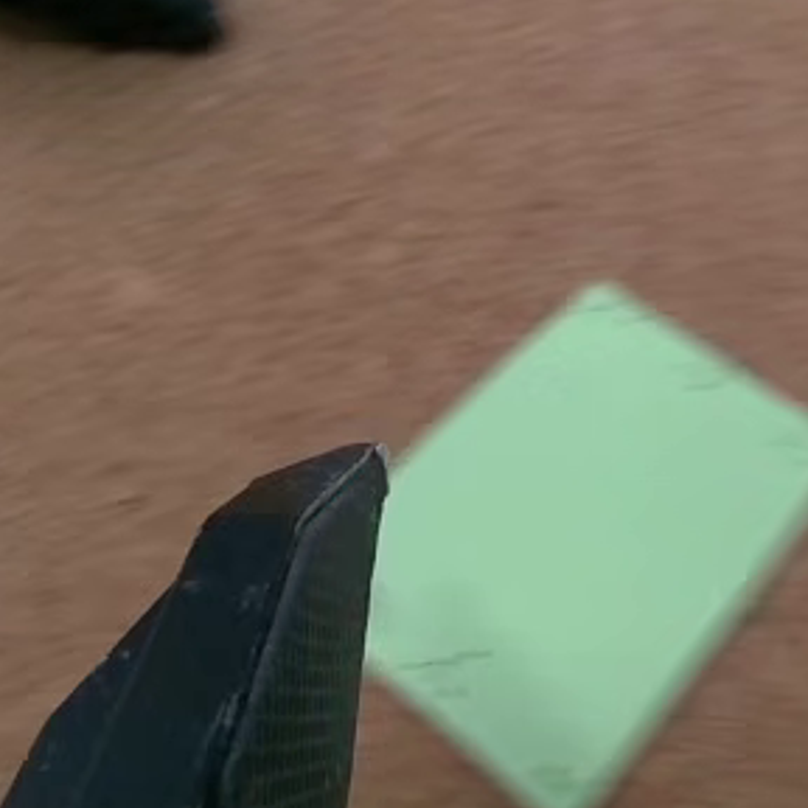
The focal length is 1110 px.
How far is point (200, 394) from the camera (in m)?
0.177
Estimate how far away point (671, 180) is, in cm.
21.0
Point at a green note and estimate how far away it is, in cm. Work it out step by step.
Location: (587, 523)
Endpoints: (429, 432), (718, 646)
Apparent size = sqrt((718 - 429)^2 + (646 - 432)^2) = 360 px
True size ≈ 5.4 cm
Distance = focal length * true size / apparent size = 1110 * 5.4 / 360 = 16.6 cm
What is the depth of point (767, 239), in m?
0.202
